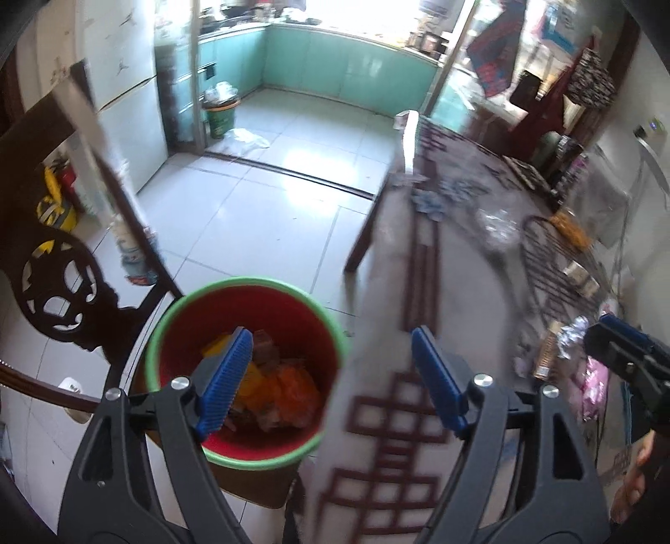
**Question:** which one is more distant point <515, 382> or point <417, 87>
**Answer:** point <417, 87>

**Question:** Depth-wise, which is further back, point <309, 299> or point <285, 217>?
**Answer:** point <285, 217>

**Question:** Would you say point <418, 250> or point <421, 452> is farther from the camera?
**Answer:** point <418, 250>

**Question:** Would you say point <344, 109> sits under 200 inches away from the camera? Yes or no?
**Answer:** yes

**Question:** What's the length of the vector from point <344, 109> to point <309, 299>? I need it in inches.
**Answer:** 95.3 inches

